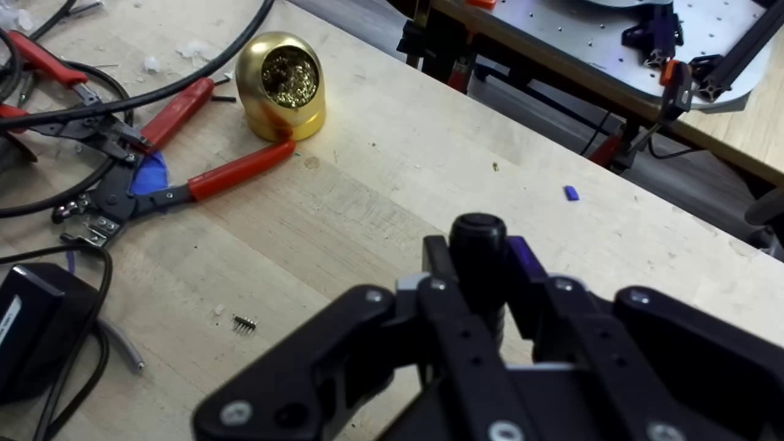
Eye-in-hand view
The camera depth at the gold pot is thirty-three centimetres.
From the image, the width of the gold pot is estimated at six centimetres.
